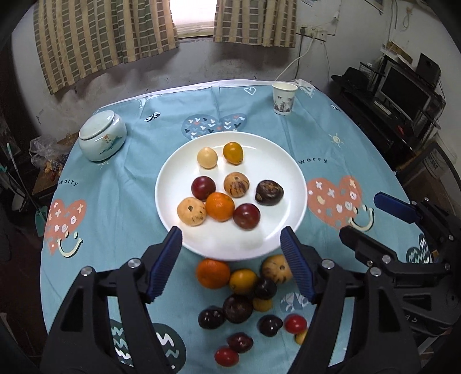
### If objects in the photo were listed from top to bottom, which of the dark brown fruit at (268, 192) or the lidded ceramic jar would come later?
The dark brown fruit.

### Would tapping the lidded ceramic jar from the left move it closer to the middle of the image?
Yes.

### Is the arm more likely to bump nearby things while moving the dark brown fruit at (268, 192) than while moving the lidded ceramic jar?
No.

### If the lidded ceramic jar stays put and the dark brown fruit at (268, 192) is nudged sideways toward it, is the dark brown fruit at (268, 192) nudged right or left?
Left.

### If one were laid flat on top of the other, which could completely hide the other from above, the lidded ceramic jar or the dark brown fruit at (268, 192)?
The lidded ceramic jar.

